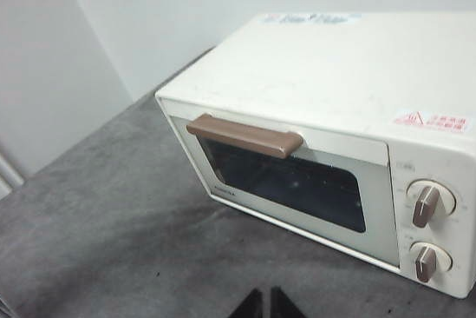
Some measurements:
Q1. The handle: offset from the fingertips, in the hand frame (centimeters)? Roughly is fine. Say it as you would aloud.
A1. one centimetre to the left / zero centimetres up / twenty-five centimetres forward

